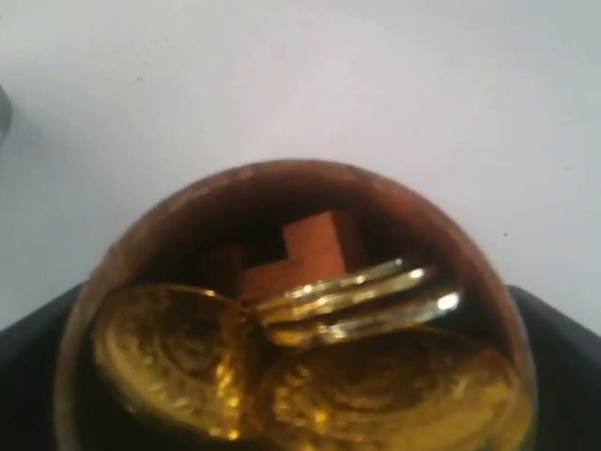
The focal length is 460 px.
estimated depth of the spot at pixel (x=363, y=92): 0.202 metres
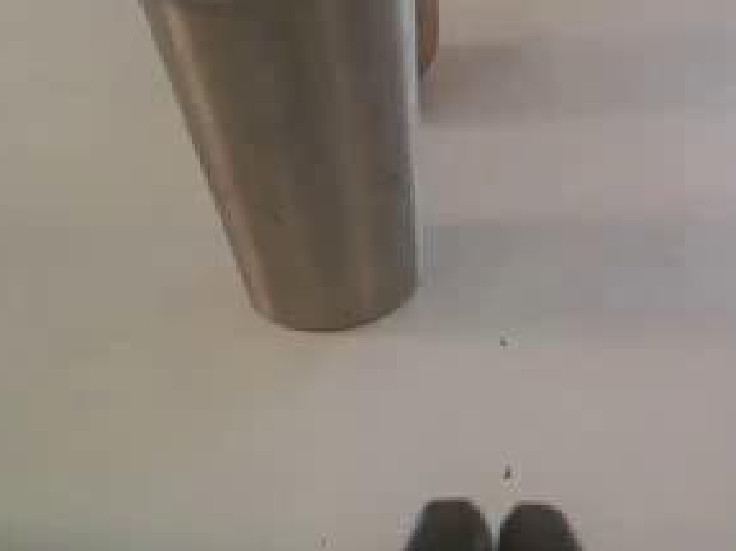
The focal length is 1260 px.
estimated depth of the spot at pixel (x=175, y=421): 0.385 metres
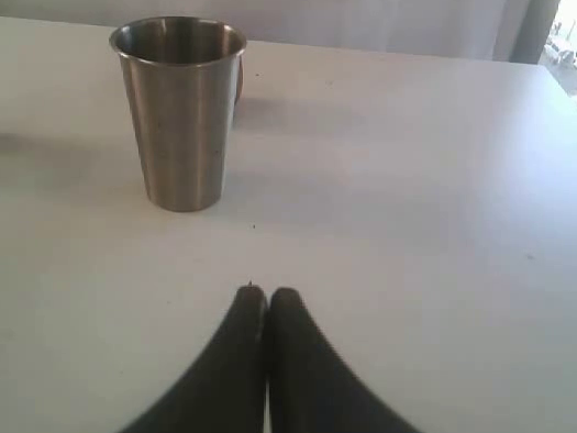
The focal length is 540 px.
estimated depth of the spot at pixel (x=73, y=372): 0.286 metres
